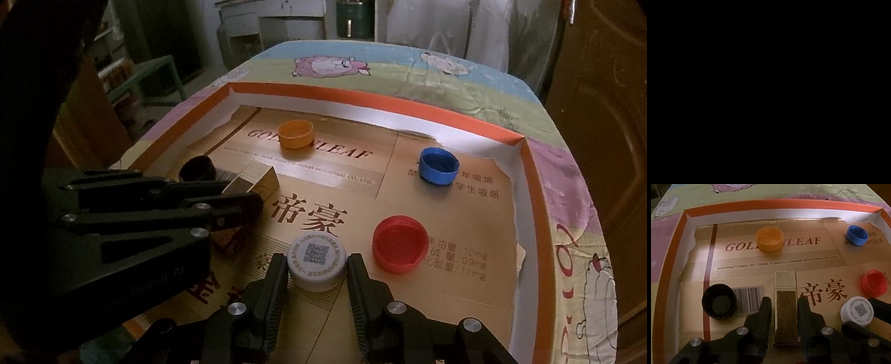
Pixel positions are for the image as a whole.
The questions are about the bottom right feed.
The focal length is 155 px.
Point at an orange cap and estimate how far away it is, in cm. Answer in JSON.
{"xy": [769, 238], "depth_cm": 16.7}
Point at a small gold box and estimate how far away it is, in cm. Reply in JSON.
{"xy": [786, 304], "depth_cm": 11.3}
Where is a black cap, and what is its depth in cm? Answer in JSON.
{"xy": [719, 301], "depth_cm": 12.2}
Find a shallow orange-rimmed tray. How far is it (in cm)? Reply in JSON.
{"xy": [669, 262], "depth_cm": 11.9}
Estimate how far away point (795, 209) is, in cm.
19.4
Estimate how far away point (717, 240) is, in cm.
17.0
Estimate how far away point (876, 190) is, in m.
0.63
